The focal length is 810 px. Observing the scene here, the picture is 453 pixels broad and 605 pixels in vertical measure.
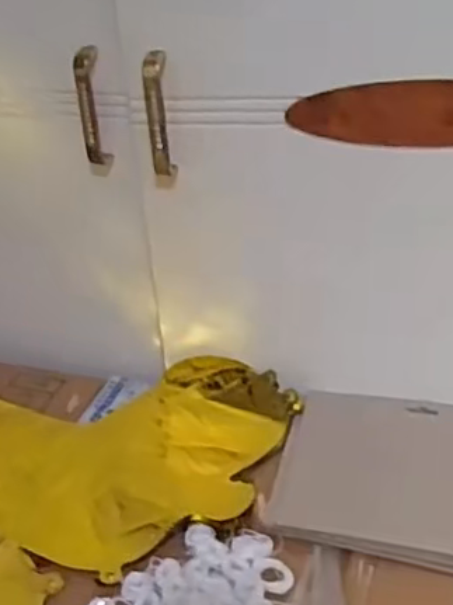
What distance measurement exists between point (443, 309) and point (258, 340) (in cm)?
16.1

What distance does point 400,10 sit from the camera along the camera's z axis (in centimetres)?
72.7

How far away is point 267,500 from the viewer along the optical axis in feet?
2.150

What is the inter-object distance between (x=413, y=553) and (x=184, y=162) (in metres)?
0.346

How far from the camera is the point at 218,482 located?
0.668 meters

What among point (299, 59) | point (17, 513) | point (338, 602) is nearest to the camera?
point (338, 602)

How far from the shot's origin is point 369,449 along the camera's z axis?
0.697 metres

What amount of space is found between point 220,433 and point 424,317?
20.1 centimetres

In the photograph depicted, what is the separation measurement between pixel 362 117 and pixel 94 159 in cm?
23.6

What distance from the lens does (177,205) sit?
0.697m

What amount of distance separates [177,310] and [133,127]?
178 mm

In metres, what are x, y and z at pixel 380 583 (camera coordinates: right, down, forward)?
(0.104, 0.192, 0.587)

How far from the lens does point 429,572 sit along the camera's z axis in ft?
1.948

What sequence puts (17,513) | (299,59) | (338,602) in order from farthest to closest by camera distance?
(299,59)
(17,513)
(338,602)

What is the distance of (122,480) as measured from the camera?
2.214 ft

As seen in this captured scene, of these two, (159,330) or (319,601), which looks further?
(159,330)

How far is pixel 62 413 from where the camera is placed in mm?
771

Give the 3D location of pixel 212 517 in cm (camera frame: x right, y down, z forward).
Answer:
(-1.2, 16.1, 62.6)

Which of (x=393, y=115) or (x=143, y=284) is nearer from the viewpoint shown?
(x=393, y=115)

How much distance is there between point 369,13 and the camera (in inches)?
28.58

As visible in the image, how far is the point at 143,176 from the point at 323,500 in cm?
30.2

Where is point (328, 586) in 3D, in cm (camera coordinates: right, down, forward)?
(6.9, 19.4, 58.3)

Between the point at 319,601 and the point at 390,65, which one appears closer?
the point at 319,601
